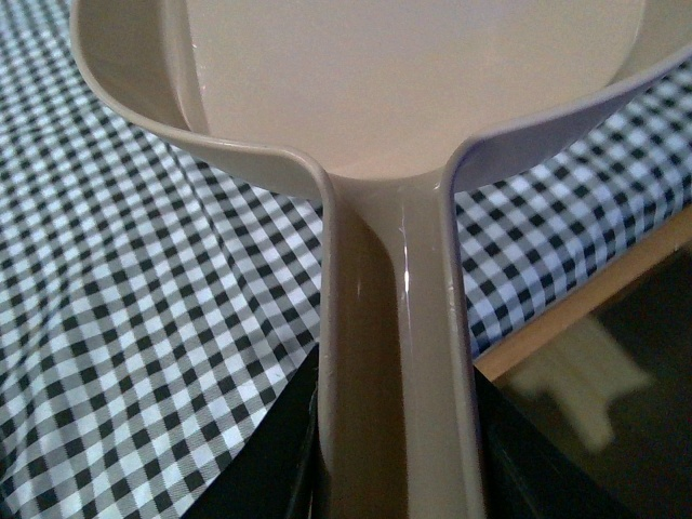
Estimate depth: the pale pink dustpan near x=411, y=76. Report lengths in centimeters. 17.4 cm from the camera.
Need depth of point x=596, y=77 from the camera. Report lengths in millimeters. 159 mm.
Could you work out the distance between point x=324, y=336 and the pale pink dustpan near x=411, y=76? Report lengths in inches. About 5.3 in, straight-line.
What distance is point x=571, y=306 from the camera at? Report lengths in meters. It's about 0.356 m away.
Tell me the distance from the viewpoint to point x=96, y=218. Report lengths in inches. About 14.2 in from the camera.
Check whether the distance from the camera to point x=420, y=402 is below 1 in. no
